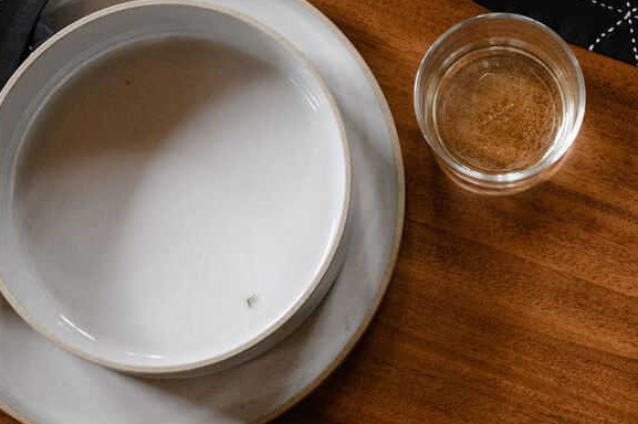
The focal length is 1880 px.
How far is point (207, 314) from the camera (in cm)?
98.9
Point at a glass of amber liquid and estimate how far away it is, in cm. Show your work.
Location: (499, 102)
Opposite edges: (494, 193), (504, 12)
Size in pixels = √((504 - 494)² + (193 - 12)²) = 181 px
True size ≈ 9.7 cm
Distance from the camera = focal length · true size / size in pixels = 1880 · 9.7 / 181 = 100.8 cm
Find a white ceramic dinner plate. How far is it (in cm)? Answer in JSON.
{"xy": [221, 390], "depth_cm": 96.6}
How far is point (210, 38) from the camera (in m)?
0.999
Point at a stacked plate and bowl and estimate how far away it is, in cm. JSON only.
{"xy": [170, 212], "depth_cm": 100.6}
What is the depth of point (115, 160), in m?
1.013
